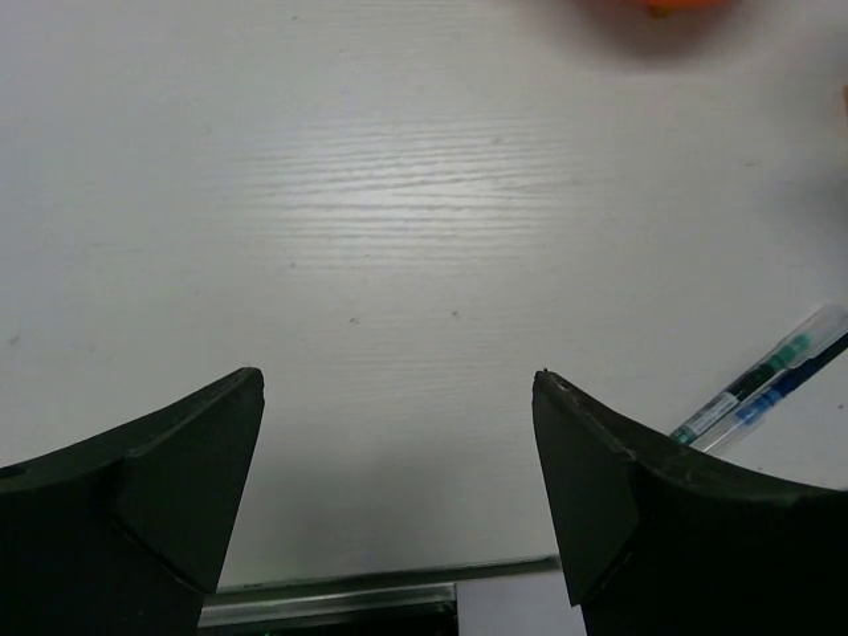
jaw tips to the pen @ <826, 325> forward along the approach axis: 10.3 cm.
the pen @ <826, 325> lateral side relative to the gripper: Right.
